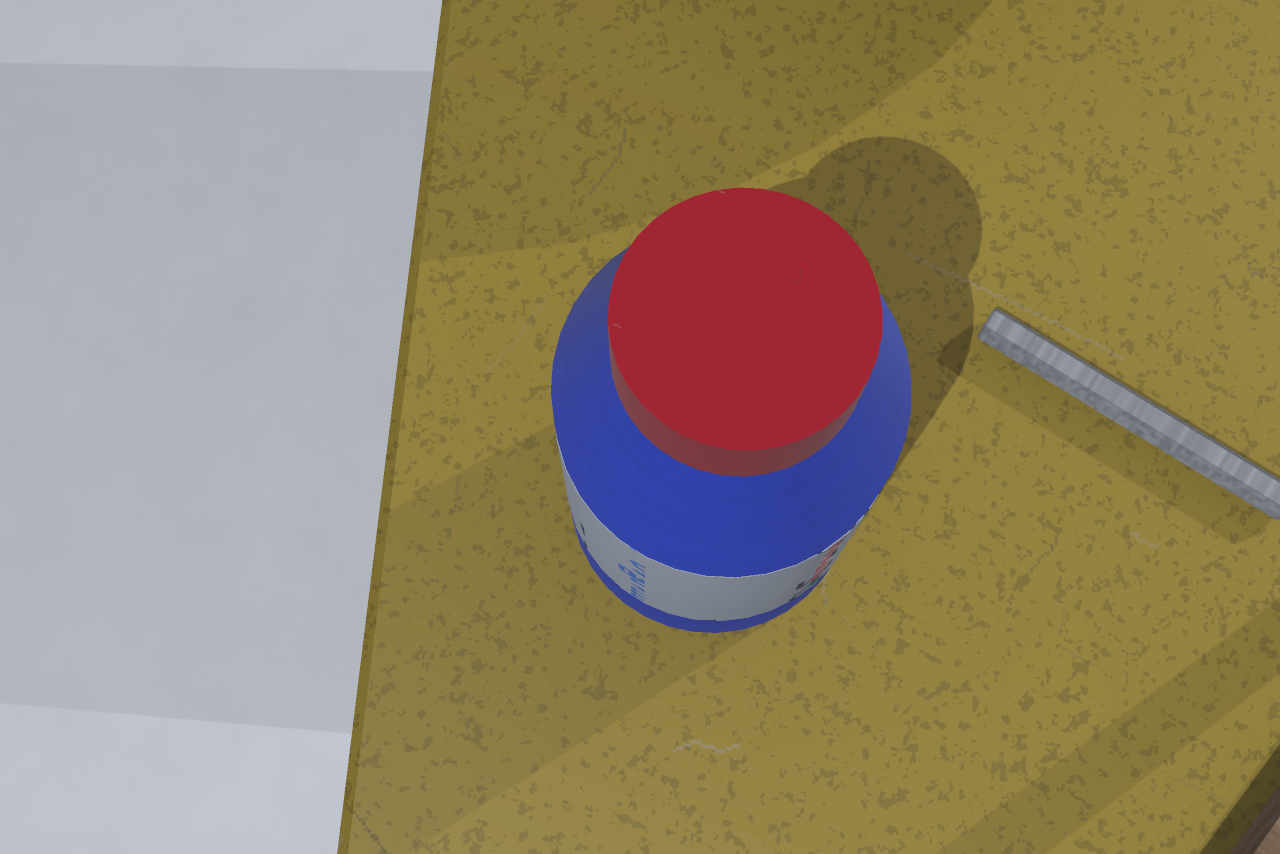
The spot at pixel (x=102, y=571) sits deeper in the scene than the bottle near (x=727, y=408), by 35.8 in.
Measured from the camera, the closer of the spot at pixel (x=919, y=361) and the spot at pixel (x=713, y=277) is the spot at pixel (x=713, y=277).
Seen from the camera, the spot at pixel (x=761, y=329) lies at a depth of 7.5 in.
The spot at pixel (x=1066, y=222) is more remote from the camera than the spot at pixel (x=813, y=382) by 4.1 in.
The spot at pixel (x=737, y=192) is at a depth of 7.6 in.
Measured in 3D, the distance from the bottle near (x=727, y=408) to the spot at pixel (x=813, y=382) is 0.4 in.
Between the spot at pixel (x=737, y=192) and the spot at pixel (x=761, y=329), the distance is 0.6 in.
